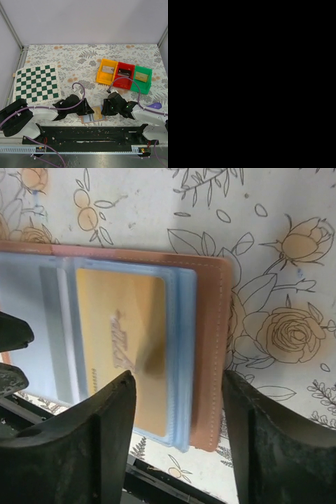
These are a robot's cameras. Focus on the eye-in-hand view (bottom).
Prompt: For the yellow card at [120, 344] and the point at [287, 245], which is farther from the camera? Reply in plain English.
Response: Checking the yellow card at [120, 344] against the point at [287, 245], the farther from the camera turns out to be the yellow card at [120, 344].

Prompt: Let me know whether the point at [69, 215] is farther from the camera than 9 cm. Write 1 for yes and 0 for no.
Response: 1

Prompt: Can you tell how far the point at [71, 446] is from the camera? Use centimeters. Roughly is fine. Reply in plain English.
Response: The point at [71, 446] lies at roughly 6 cm from the camera.

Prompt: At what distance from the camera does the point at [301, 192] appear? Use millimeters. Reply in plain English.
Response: The distance from the camera to the point at [301, 192] is 112 mm.

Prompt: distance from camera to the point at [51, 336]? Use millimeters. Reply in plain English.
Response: Looking through the camera, the point at [51, 336] is about 182 mm away.

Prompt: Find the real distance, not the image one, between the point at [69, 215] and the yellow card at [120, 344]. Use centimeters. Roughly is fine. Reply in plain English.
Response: Measured in 3D, the distance from the point at [69, 215] to the yellow card at [120, 344] is 7 cm.

